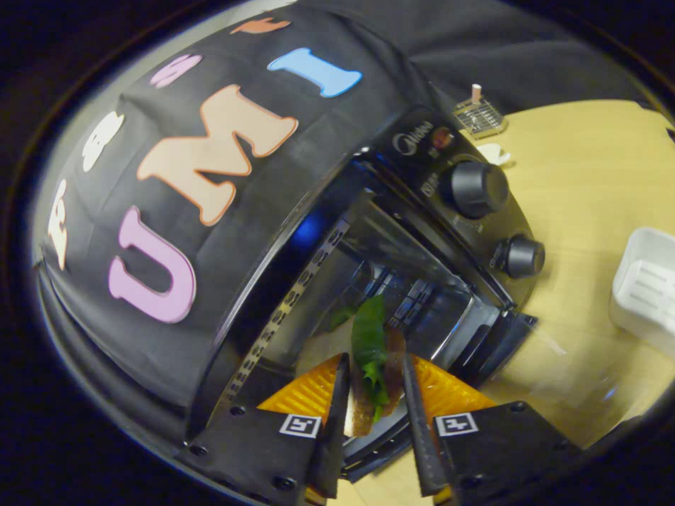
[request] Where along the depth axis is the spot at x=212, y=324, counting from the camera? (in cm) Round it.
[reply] 56
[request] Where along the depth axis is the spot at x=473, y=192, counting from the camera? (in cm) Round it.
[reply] 9
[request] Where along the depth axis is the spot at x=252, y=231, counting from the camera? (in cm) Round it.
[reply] 55
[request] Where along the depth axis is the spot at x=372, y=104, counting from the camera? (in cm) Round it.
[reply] 56
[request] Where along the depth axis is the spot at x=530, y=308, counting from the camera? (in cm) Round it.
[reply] 14
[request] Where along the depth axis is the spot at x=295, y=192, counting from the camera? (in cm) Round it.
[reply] 56
